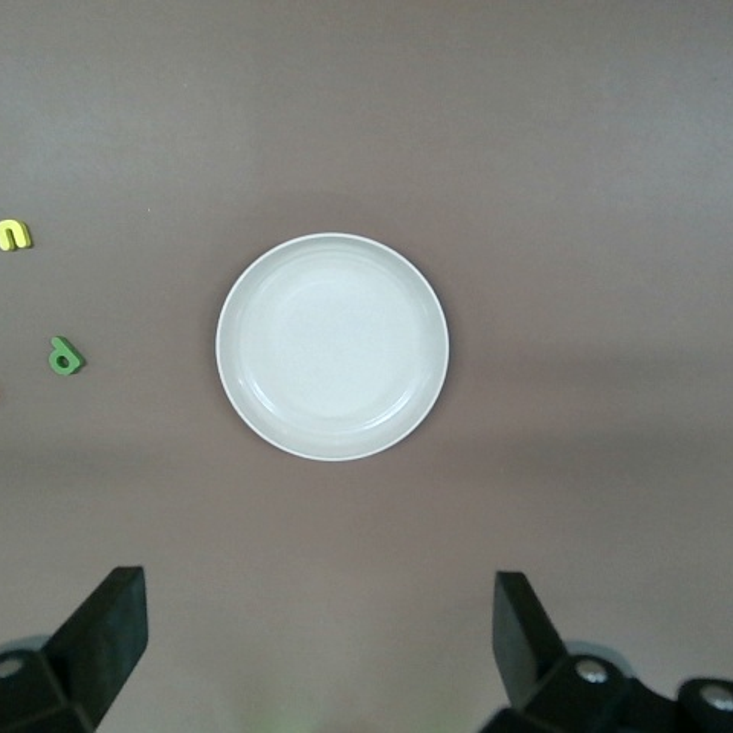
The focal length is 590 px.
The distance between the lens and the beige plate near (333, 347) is 52 cm.
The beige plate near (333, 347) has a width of 20 cm.
